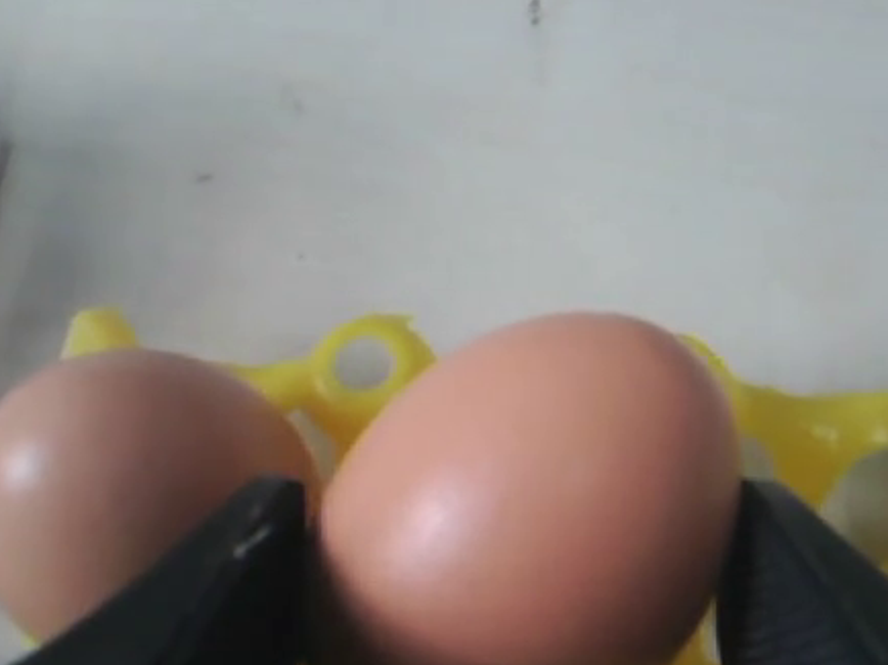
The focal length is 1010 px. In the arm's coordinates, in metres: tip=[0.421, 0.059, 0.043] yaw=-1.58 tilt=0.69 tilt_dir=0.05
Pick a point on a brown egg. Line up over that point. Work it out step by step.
Brown egg: pixel (528, 549)
Where the gripper would land: (520, 547)
Gap right in the picture ≈ 0.002 m
Gap up in the picture ≈ -0.002 m
Picture right, in the arm's axes = (cos(yaw), sin(yaw)) = (cos(-1.58), sin(-1.58)) = (-0.009, -1.000)
Picture up, in the arm's axes = (-sin(yaw), cos(yaw)) = (1.000, -0.009)
Move = gap right × picture right + gap up × picture up = 0.002 × (-0.009, -1.000) + (-0.002) × (1.000, -0.009) = (-0.002, -0.002) m
Target = tip + move = (0.421, 0.059) + (-0.002, -0.002) = (0.419, 0.057) m
Length of the move = √((-0.002)² + (-0.002)²) = 0.003 m
Lined up before the move (within 0.02 m)? 0.003 < 0.02, so yes
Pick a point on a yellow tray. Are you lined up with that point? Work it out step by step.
Yellow tray: pixel (856, 447)
Where the gripper would land: (520, 547)
Gap right in the picture ≈ 0.056 m
Gap up in the picture ≈ 0.022 m
Picture right, in the arm's axes = (cos(yaw), sin(yaw)) = (cos(-1.58), sin(-1.58)) = (-0.009, -1.000)
Picture up, in the arm's axes = (-sin(yaw), cos(yaw)) = (1.000, -0.009)
Move = gap right × picture right + gap up × picture up = 0.056 × (-0.009, -1.000) + 0.022 × (1.000, -0.009) = (0.021, -0.056) m
Target = tip + move = (0.421, 0.059) + (0.021, -0.056) = (0.442, 0.003) m
Length of the move = √(0.021² + (-0.056)²) = 0.060 m
Lined up (within 0.02 m)? 0.060 ≥ 0.02, so no
